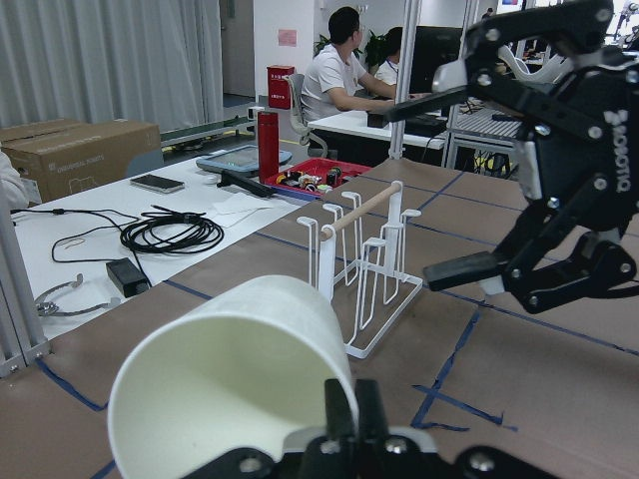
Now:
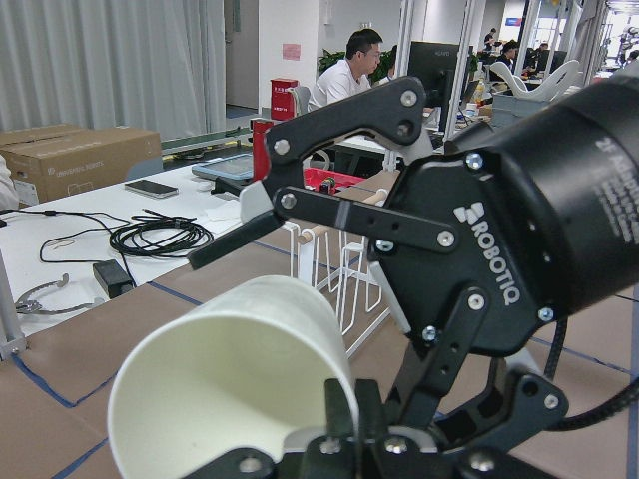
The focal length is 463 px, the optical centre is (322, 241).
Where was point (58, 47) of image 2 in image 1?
[52, 40]
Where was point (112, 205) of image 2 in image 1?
[119, 201]
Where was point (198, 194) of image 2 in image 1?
[204, 187]
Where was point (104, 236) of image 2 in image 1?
[114, 233]
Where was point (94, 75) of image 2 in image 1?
[90, 68]
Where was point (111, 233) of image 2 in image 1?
[121, 230]
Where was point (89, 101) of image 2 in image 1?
[86, 94]
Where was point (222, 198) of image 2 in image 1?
[228, 191]
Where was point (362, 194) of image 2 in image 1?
[370, 183]
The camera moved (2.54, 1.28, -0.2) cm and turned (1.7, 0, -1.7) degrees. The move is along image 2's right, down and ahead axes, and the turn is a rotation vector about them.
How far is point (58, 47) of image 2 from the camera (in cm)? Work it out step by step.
Match in image 1: (52, 40)
Lens distortion: small
Corrected for the turn = (52, 40) rotated by (-1.7, 0, 1.7) degrees = (61, 48)
Shift in x = 61 − 58 = 3 px, too small to triangulate
Estimated depth ≈ 330.6 cm
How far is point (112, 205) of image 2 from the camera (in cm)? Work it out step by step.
Match in image 1: (119, 201)
Lens distortion: small
Corrected for the turn = (119, 201) rotated by (-1.7, 0, 1.7) degrees = (121, 209)
Shift in x = 121 − 112 = 9 px, too small to triangulate
Estimated depth ≈ 129.5 cm
